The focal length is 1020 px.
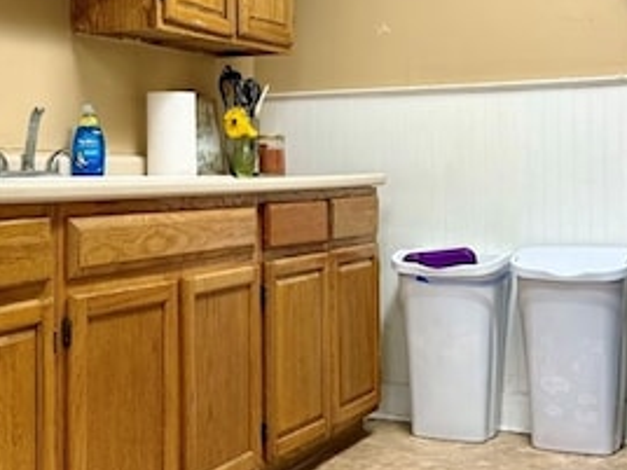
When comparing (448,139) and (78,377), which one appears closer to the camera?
(78,377)

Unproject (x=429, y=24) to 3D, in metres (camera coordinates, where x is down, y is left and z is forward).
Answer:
(-0.79, -0.43, 3.75)

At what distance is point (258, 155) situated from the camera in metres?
3.83

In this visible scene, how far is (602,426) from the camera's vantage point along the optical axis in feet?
10.9

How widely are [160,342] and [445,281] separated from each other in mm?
1314

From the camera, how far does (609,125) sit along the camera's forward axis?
3442 mm

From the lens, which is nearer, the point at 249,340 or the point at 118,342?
the point at 118,342

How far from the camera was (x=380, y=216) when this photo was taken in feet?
12.6

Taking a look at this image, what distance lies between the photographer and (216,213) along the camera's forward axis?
8.76 ft

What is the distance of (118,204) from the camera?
2.31 m

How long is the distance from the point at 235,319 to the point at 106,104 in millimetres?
944

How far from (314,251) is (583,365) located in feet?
3.15

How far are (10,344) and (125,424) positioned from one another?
41cm

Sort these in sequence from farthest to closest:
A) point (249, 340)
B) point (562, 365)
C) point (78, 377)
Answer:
point (562, 365) → point (249, 340) → point (78, 377)

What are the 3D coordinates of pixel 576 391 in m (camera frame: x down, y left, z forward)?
(0.51, -0.86, 3.33)

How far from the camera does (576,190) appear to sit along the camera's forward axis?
11.5 ft

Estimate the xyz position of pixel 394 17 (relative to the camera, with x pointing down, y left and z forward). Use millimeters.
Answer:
(-826, -307, 3805)

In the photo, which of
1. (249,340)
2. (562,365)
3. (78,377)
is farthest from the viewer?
(562,365)

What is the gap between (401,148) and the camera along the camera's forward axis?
3817 mm

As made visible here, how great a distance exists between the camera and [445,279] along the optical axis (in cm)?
347

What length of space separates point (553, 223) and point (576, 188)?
152 mm

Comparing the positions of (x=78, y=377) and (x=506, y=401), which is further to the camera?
(x=506, y=401)

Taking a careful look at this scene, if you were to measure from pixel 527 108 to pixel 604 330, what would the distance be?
0.84 meters
